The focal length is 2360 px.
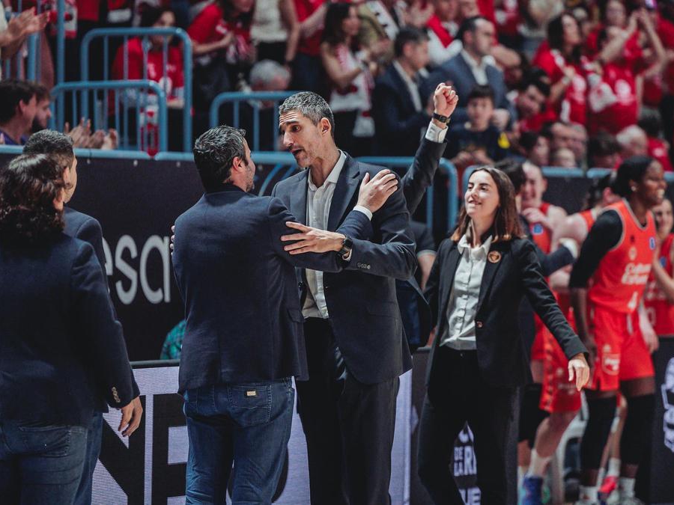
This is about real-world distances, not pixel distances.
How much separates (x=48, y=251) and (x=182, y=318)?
6.40 meters

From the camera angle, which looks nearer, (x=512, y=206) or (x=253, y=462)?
(x=253, y=462)

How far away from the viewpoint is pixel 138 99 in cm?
1657

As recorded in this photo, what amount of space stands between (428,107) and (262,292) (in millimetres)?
10890

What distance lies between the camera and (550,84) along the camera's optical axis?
79.1ft

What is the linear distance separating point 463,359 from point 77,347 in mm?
3847

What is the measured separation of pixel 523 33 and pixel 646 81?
1.60m

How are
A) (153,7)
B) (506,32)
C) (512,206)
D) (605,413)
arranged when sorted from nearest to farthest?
(512,206), (605,413), (153,7), (506,32)

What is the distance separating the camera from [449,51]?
22619mm

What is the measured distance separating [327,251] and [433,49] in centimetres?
1364

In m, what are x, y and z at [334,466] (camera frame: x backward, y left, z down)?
(-10.33, 0.01, 0.94)

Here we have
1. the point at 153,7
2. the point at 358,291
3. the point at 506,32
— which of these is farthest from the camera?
the point at 506,32

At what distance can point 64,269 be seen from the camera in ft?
27.1

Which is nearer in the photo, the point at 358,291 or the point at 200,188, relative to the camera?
the point at 358,291

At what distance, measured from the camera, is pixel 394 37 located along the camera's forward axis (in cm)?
2265

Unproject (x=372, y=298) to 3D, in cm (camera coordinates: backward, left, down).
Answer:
(-987, -15, 19)

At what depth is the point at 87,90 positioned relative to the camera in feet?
55.0

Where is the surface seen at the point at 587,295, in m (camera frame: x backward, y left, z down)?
(-14.81, -1.58, 0.27)

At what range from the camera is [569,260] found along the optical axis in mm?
14796

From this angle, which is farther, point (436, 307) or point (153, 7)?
point (153, 7)

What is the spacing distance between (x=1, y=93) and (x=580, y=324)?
12.5 feet

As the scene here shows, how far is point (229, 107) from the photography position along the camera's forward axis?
19819 millimetres

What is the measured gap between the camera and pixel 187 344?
29.9ft
